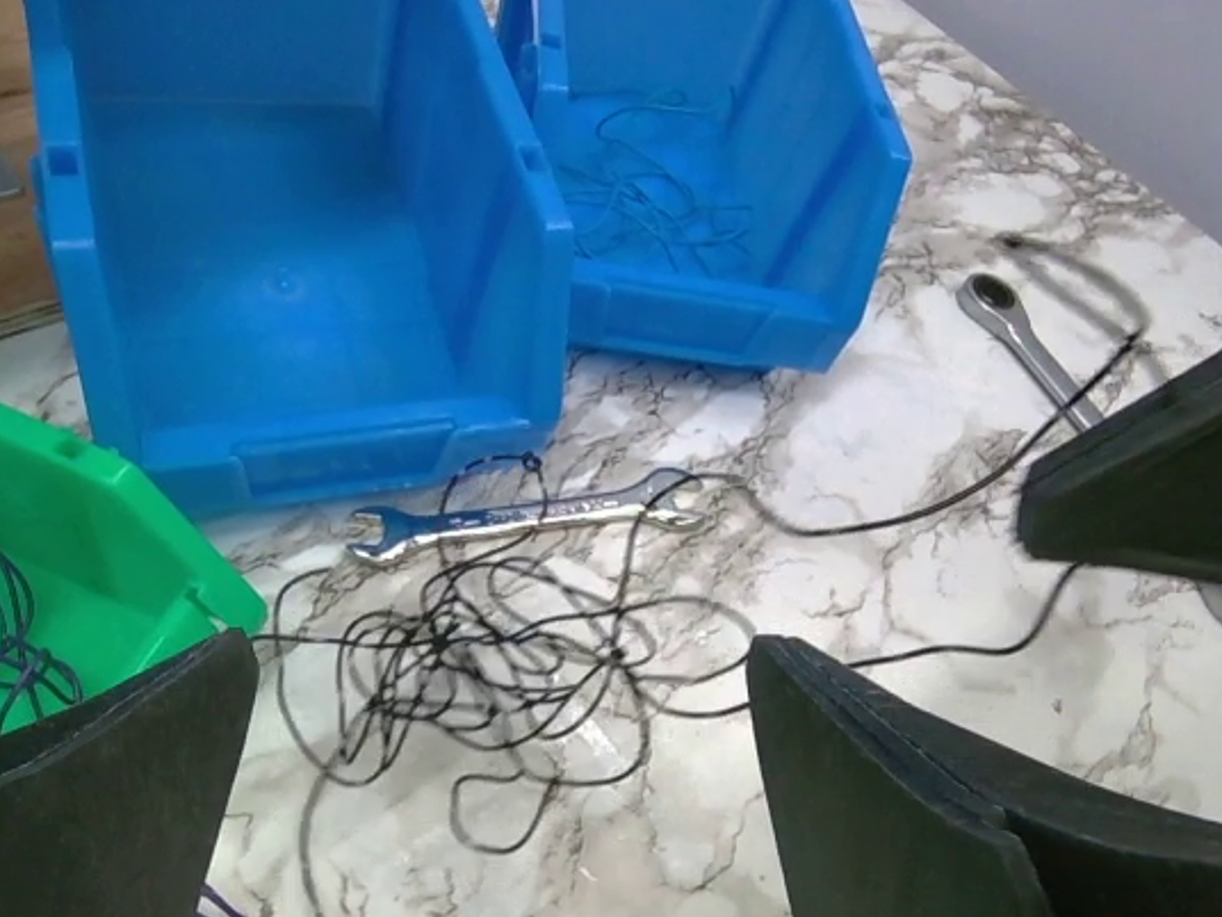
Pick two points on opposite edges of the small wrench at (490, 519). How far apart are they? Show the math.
True size ≈ 12.0 cm
Opposite edges: (382, 532), (670, 500)
Size in pixels = √((670 - 382)² + (532 - 500)²) = 290 px
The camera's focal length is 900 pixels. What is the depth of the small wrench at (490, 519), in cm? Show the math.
Depth = focal length · true size / size in pixels = 900 · 12.0 / 290 = 37.2 cm
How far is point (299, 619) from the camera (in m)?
0.315
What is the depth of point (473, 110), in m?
0.317
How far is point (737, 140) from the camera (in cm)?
50.0
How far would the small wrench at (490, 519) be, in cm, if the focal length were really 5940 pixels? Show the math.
Depth = focal length · true size / size in pixels = 5940 · 12.0 / 290 = 245.8 cm
